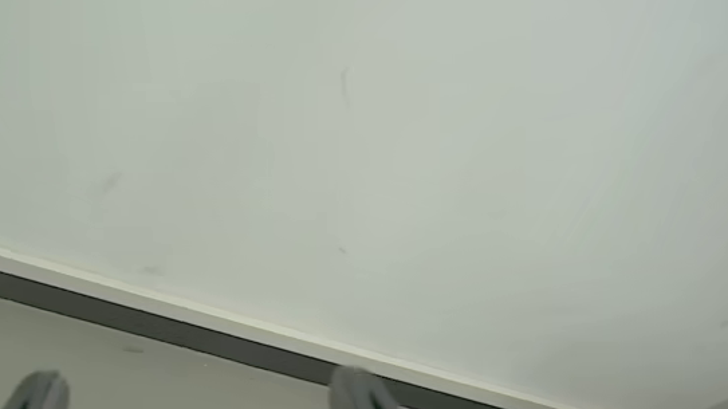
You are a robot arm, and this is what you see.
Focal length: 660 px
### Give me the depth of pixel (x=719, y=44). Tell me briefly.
Roughly 74.1 cm from the viewpoint.

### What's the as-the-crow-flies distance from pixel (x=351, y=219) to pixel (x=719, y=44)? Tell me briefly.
Estimated: 37.0 cm.

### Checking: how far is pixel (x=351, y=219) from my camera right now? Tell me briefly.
Around 76.6 cm.

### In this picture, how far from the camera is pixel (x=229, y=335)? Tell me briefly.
Approximately 80.7 cm.

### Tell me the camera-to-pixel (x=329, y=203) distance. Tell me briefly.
Its depth is about 75.3 cm.

